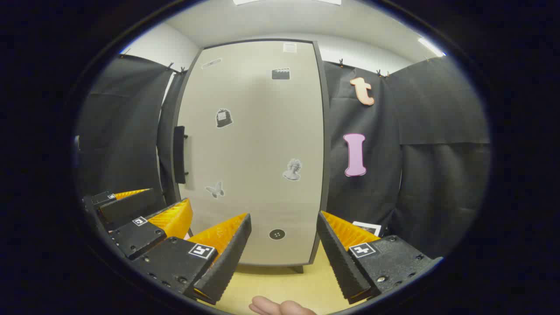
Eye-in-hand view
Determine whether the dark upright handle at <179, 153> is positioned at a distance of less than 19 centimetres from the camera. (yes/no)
no
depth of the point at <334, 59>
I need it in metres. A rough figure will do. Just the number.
0.68
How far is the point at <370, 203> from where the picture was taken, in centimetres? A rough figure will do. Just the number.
71
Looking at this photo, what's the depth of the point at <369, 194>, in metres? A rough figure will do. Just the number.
0.71
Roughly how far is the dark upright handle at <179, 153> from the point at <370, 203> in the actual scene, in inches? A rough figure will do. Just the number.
38
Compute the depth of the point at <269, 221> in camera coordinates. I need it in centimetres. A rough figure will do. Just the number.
28
